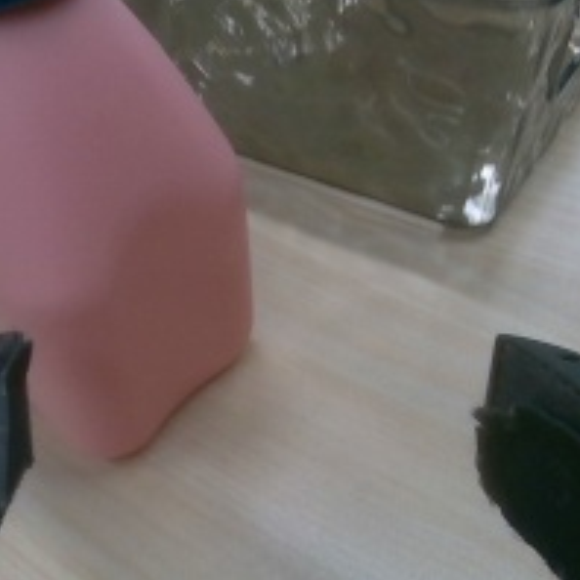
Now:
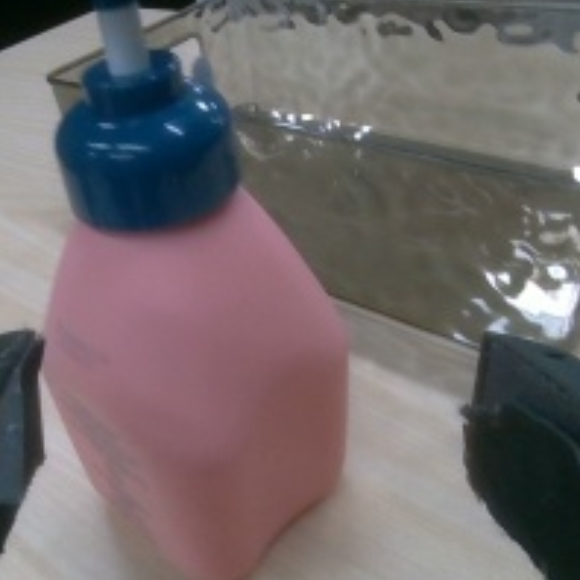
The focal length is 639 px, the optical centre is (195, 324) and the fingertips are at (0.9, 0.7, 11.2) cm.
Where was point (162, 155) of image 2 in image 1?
out of view
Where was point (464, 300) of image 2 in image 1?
[387, 154]
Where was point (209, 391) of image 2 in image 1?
[65, 225]
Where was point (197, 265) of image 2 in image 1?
[40, 62]
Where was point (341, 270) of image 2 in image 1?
[262, 130]
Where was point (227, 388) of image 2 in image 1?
[87, 222]
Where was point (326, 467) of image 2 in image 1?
[231, 330]
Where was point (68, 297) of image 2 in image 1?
out of view
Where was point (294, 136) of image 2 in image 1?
out of view
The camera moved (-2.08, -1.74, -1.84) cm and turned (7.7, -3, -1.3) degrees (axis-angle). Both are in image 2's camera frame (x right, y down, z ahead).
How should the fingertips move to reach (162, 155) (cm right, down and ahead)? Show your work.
Match in image 1: out of view, so can't triangulate
Depth ≈ 12.1 cm
Right of the camera = (x - centre x) * depth / focal length = (162 - 195) * 12.1 / 639 = -0.6 cm
Down from the camera = (y - centre y) * depth / focal length = (155 - 324) * 12.1 / 639 = -3.2 cm
From the fingertips = (right, down, depth) - fingertips = (-0.6, -3.2, 12.1) - (0.9, 0.7, 11.2) = (-1.5, -3.9, 0.9) cm
Between the fingers? no
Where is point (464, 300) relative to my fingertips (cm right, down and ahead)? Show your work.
Match in image 1: (387, 154)
Lens distortion: small
Without the rotation = (387, 154) rotated by (-7.7, 3, 1.3) degrees = (421, 246)
Parallax in y = 246 - 300 = -54 px
Pixels from centre = 246 - 324 = -78 px
Depth = (focal length * move down - pixels from centre * move ahead) / parallax = (639 * (-1.74) - (-78) * (-1.84)) / (-54) = (-1111.86 - 143.52) / (-54) = -1255.38 / (-54) = 23.2 cm
Right of the camera = (x - centre x) * depth / focal length = (464 - 195) * 23.2 / 639 = 9.8 cm
Down from the camera = (y - centre y) * depth / focal length = (300 - 324) * 23.2 / 639 = -0.9 cm
From the fingertips = (right, down, depth) - fingertips = (9.8, -0.9, 23.2) - (0.9, 0.7, 11.2) = (8.9, -1.6, 12.0) cm
Between the fingers? no
